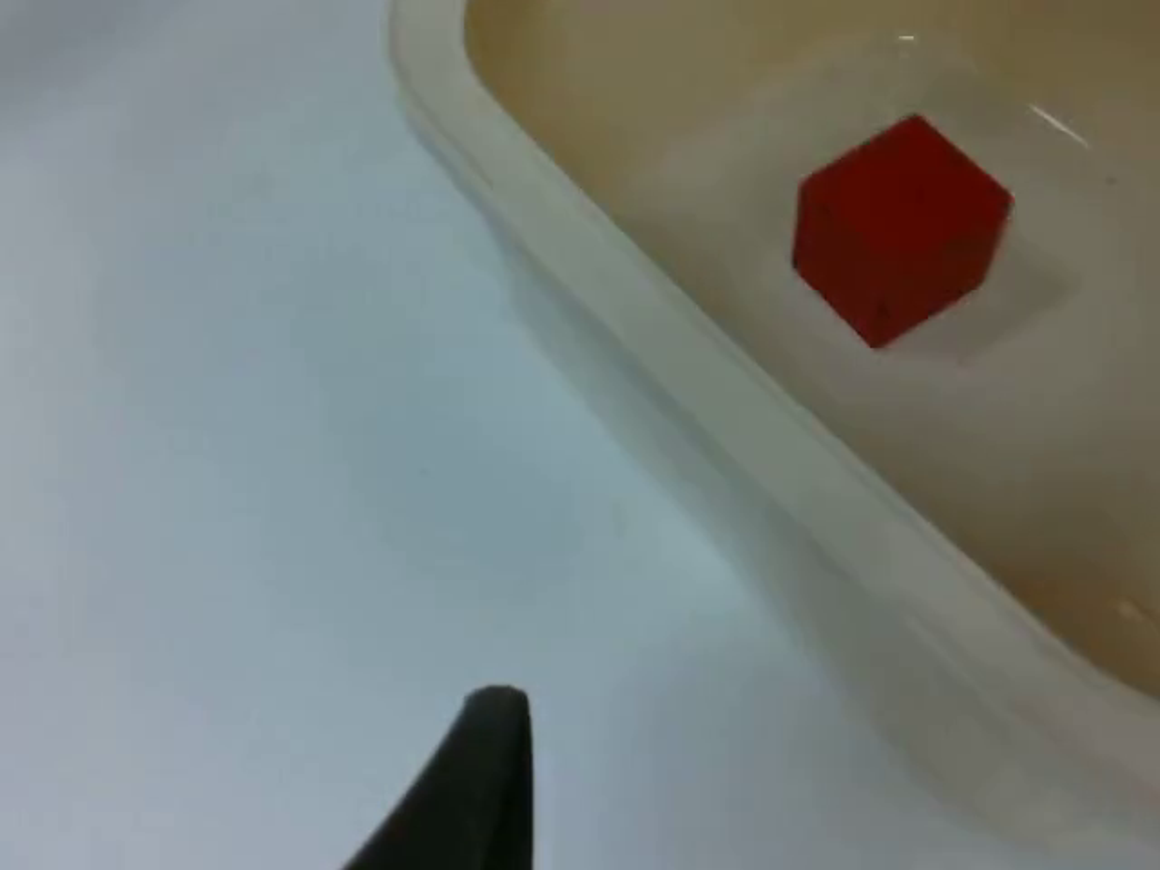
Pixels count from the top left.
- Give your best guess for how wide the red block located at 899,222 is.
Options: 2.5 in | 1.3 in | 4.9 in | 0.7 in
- 2.5 in
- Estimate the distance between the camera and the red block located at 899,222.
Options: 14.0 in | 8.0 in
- 14.0 in
